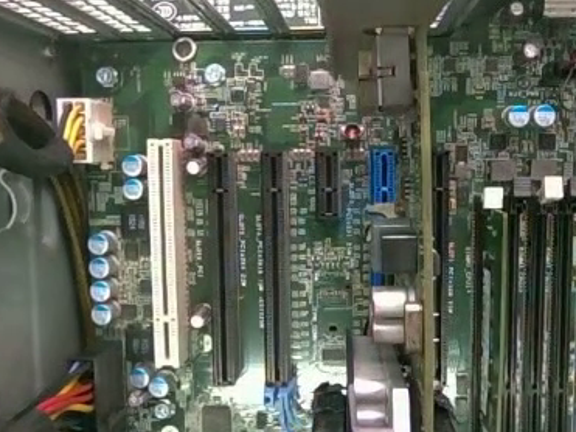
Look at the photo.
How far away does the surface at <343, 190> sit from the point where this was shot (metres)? 0.234 m
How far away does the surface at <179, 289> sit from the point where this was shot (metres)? 0.233 m
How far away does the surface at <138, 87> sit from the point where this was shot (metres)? 0.240 m
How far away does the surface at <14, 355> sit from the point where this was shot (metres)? 0.210 m
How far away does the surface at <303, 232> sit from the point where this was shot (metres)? 0.236 m
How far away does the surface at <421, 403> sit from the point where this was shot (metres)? 0.116 m
